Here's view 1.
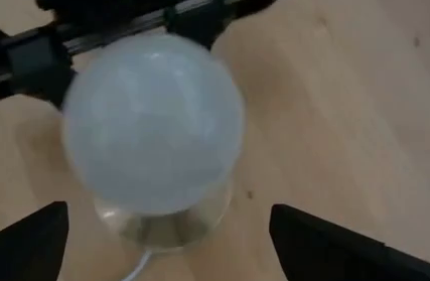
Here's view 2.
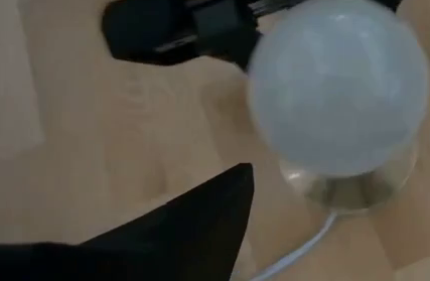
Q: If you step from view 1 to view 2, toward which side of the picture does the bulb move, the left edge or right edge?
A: Right edge.
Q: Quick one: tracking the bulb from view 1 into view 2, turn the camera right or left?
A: Right.
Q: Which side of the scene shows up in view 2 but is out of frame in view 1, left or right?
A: Left.
